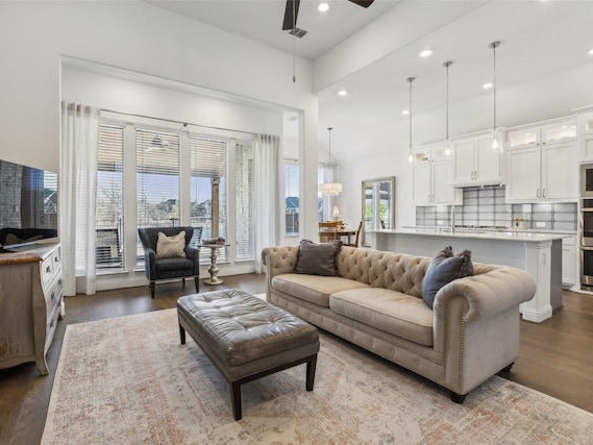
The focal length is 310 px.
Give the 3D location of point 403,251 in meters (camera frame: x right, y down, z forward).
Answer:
(1.73, 0.47, 5.07)

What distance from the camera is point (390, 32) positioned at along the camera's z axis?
13.4 feet

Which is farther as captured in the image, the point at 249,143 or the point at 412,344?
the point at 249,143

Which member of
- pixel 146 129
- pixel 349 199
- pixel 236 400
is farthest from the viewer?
pixel 349 199

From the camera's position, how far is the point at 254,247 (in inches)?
249

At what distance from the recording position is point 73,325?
3233 millimetres

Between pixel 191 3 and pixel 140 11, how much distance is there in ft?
2.11

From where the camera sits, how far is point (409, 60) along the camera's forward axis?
14.3ft

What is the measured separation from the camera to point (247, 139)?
20.3ft

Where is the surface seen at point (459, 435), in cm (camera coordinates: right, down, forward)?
(87, 114, 170)

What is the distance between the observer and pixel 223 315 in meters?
2.26

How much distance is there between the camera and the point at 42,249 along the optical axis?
2682 millimetres

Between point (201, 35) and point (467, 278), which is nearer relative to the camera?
point (467, 278)

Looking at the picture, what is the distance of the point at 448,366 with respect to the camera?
198cm

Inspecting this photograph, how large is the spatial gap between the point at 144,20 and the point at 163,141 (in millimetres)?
1896

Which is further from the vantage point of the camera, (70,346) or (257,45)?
(257,45)

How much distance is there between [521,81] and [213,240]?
581cm

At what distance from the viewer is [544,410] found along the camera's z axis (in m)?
1.93

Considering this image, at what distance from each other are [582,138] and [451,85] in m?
2.03

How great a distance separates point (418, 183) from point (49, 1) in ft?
23.0

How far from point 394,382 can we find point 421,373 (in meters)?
0.20

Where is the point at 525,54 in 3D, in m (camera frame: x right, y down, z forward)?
(3.14, -2.30, 4.36)

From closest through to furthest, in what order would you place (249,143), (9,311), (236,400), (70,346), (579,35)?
1. (236,400)
2. (9,311)
3. (70,346)
4. (579,35)
5. (249,143)
